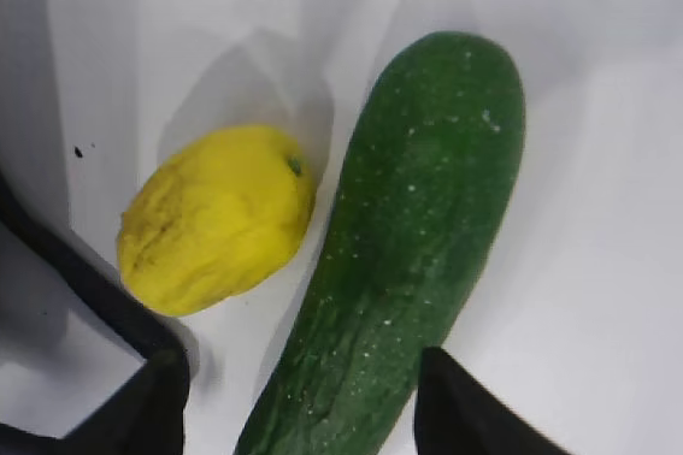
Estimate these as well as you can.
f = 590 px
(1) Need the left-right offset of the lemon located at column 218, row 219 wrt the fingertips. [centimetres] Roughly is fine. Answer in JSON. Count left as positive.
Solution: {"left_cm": 2}
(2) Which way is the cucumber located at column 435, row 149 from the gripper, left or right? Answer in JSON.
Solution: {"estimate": "right"}
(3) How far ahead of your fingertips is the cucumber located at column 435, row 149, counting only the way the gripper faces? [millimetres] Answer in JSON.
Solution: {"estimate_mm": 61}
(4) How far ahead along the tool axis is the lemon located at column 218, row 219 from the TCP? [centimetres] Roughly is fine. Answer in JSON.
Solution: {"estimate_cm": 9}
